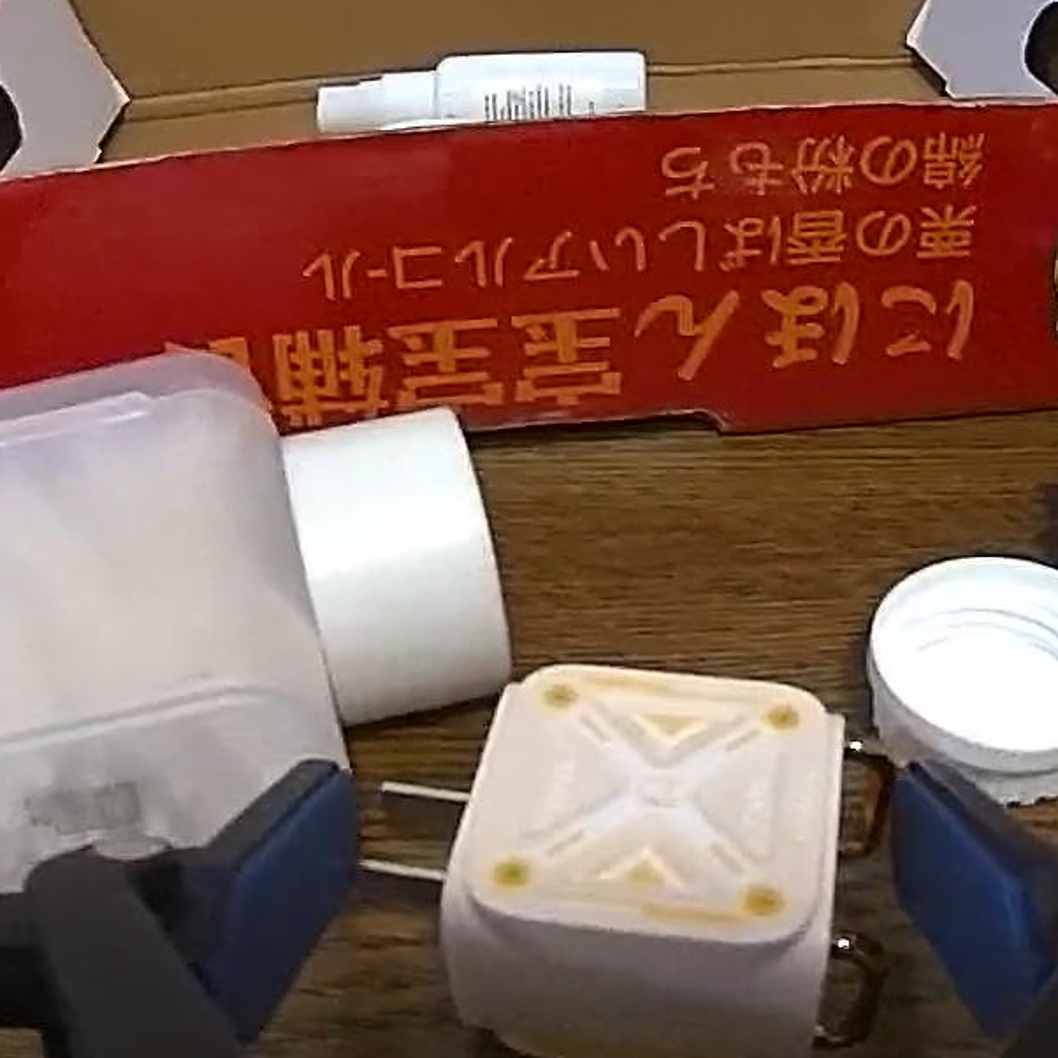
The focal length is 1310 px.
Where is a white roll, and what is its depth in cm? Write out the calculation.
Position in the image: (391, 566)
Opposite edges: (372, 423), (430, 711)
Size in pixels = √((430 - 372)² + (711 - 423)²) = 294 px
Actual size ≈ 4.2 cm
Depth = focal length × actual size / size in pixels = 1310 × 4.2 / 294 = 18.7 cm
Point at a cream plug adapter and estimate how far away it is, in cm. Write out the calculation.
Position in the image: (647, 856)
Opposite edges: (449, 852), (836, 891)
Size in pixels = √((836 - 449)² + (891 - 852)²) = 389 px
Actual size ≈ 4.3 cm
Depth = focal length × actual size / size in pixels = 1310 × 4.3 / 389 = 14.5 cm
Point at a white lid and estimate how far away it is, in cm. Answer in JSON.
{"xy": [999, 681], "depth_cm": 18.4}
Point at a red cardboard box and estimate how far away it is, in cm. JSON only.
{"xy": [531, 329], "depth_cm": 24.1}
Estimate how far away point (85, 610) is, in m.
0.17
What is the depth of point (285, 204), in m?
0.22
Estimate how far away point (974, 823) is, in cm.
11.8
